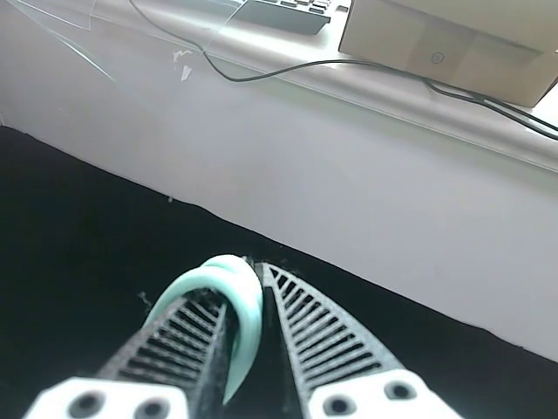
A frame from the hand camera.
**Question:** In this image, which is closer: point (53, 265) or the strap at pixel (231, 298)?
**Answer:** the strap at pixel (231, 298)

